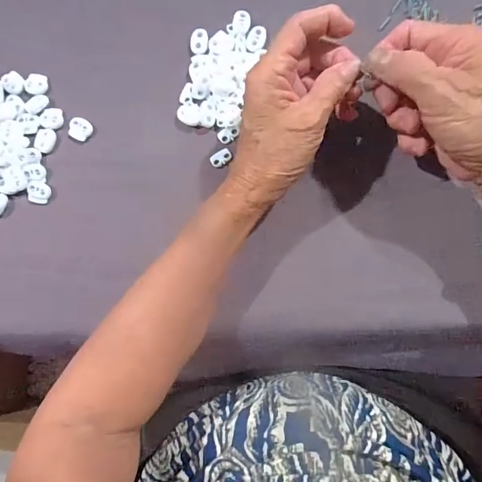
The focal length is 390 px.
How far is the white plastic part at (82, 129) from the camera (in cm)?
35.7
